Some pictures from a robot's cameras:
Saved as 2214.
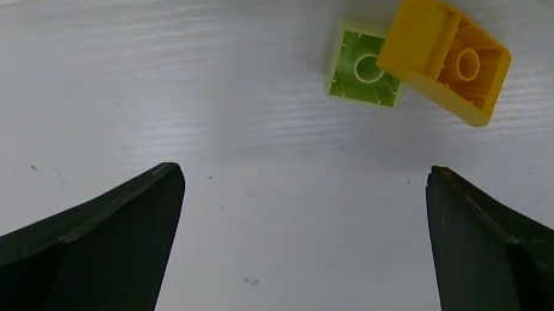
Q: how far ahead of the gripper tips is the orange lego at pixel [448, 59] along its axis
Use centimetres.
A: 6.1
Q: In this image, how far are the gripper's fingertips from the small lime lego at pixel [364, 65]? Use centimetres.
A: 7.3
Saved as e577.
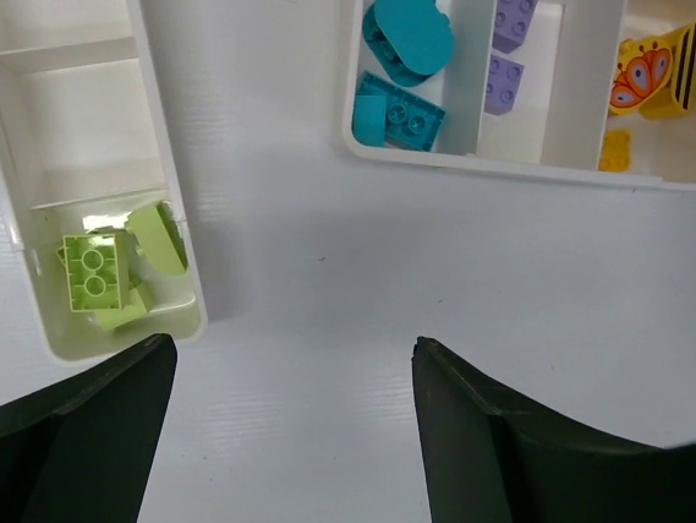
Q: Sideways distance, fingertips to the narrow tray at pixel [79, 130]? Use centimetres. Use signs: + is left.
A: 14.5
